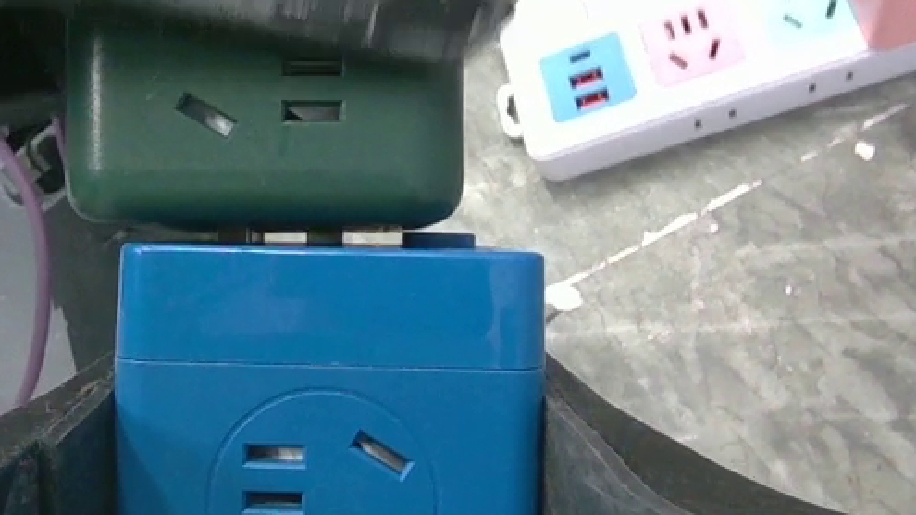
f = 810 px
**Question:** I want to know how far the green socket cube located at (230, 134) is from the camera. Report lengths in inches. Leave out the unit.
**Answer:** 4

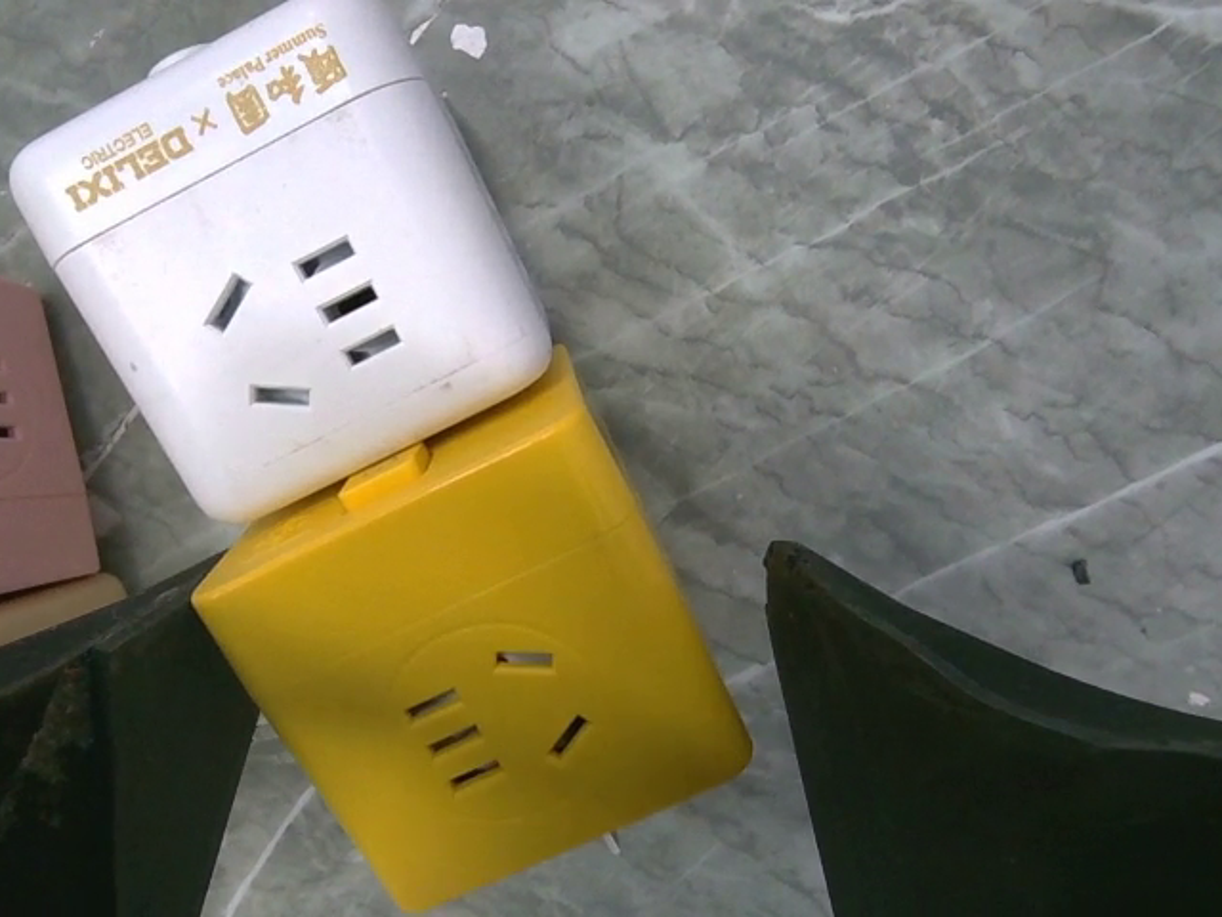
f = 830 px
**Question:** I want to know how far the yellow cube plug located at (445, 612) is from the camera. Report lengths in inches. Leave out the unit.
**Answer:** 4

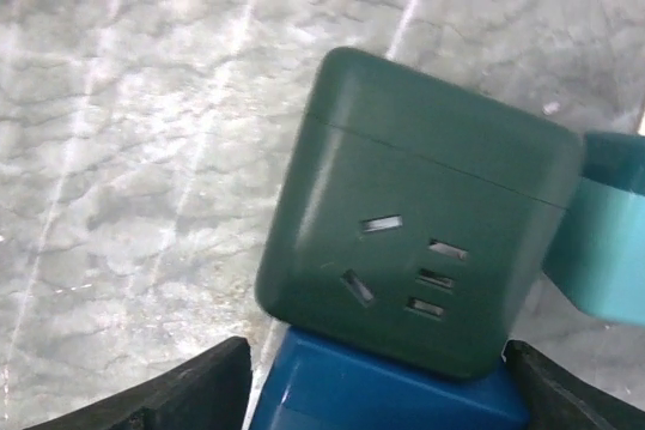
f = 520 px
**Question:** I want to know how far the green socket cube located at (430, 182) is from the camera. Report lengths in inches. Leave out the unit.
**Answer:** 4

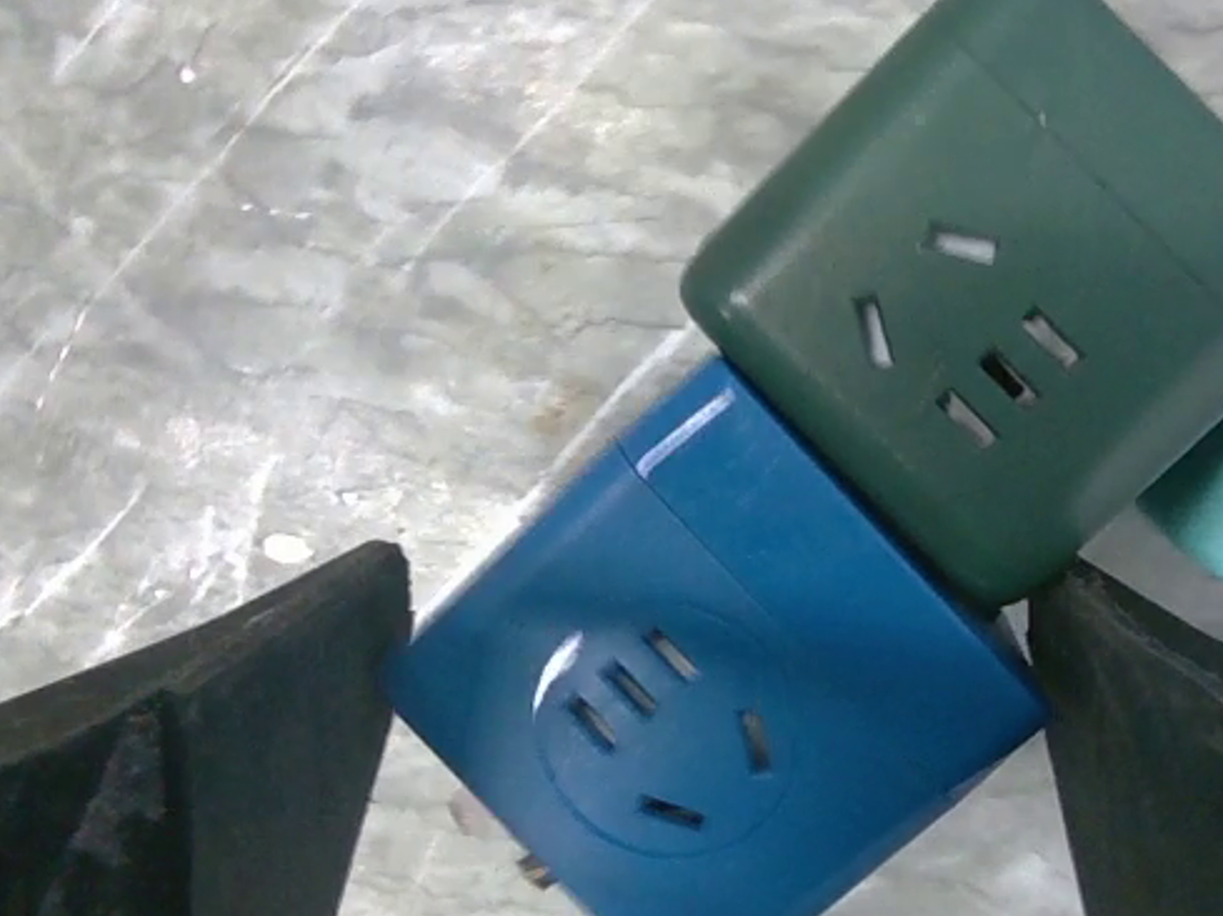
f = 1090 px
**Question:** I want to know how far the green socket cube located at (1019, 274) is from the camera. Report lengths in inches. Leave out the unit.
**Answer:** 5

